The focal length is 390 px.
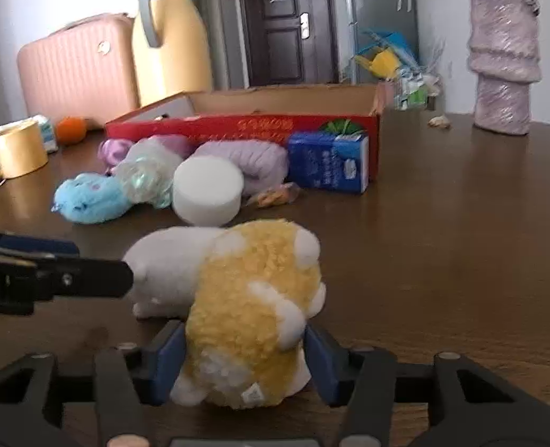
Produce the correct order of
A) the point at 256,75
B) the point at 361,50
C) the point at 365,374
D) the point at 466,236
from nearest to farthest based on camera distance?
1. the point at 365,374
2. the point at 466,236
3. the point at 361,50
4. the point at 256,75

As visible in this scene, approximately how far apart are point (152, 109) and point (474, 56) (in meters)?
0.531

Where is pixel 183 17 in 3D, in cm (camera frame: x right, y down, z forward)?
(-15.2, -35.8, 60.5)

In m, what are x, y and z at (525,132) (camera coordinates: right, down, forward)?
(0.433, -0.158, 0.566)

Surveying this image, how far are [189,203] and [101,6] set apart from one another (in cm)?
313.5

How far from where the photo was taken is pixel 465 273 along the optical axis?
0.250 m

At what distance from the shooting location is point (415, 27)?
270.2 centimetres

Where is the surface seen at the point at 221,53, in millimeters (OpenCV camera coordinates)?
(-575, -1902, 4107)

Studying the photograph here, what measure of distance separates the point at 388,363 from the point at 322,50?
4941 mm

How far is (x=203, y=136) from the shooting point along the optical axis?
16.60 inches

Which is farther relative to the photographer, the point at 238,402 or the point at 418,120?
the point at 418,120

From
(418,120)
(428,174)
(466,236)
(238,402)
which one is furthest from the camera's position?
(418,120)

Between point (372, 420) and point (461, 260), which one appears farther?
point (461, 260)

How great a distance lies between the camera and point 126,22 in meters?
0.663

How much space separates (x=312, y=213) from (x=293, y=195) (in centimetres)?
3.4

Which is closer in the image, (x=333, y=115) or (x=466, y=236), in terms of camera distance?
(x=466, y=236)

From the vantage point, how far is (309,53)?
179.50 inches

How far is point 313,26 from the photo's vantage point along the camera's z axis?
4393mm

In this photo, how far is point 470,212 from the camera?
1.077 ft

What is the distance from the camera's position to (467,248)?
277 mm

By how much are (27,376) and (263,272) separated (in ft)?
0.315

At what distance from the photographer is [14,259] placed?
0.426ft

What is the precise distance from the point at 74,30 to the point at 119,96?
0.176 meters
